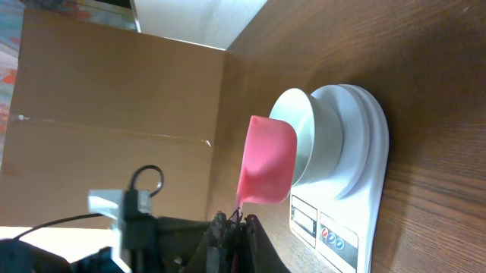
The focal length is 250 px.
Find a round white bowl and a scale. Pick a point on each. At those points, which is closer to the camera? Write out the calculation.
Round white bowl: pixel (311, 117), depth ≈ 24.7 cm
Scale: pixel (335, 203), depth ≈ 28.9 cm
Comparison: 24.7 < 28.9
Answer: round white bowl
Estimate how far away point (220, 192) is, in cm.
89.0
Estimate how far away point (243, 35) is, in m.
0.851
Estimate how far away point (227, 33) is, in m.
0.916
